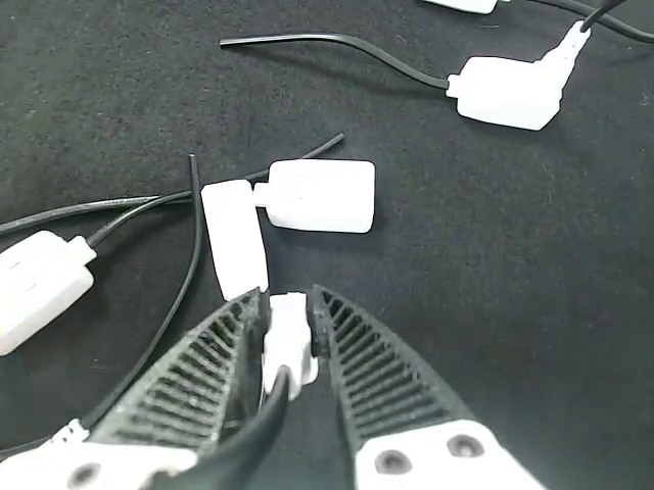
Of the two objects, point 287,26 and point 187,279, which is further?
point 287,26

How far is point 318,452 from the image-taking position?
0.630 ft

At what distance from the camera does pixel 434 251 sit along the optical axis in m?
0.226

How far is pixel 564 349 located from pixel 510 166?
0.311ft

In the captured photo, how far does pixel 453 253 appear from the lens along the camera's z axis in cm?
22.6

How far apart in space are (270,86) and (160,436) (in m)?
0.202

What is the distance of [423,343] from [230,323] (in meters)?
0.120

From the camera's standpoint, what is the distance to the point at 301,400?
19.7cm

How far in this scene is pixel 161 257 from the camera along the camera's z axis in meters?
0.213

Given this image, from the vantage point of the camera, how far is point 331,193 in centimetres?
20.8

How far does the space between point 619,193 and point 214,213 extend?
0.689 feet

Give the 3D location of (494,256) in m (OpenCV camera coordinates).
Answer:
(0.085, 0.009, 0.228)

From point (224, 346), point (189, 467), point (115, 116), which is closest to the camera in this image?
point (189, 467)

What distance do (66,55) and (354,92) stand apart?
0.151m

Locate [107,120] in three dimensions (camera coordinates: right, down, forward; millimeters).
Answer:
(-106, -58, 232)

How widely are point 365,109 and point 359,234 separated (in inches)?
2.79

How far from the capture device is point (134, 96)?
0.238 m

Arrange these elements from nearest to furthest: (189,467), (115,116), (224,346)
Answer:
(189,467)
(224,346)
(115,116)

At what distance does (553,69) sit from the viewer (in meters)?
0.230

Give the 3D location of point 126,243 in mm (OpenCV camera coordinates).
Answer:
(-89, 3, 213)

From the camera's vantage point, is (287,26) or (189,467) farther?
(287,26)

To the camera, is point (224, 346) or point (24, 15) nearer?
point (224, 346)

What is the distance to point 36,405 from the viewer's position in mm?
188
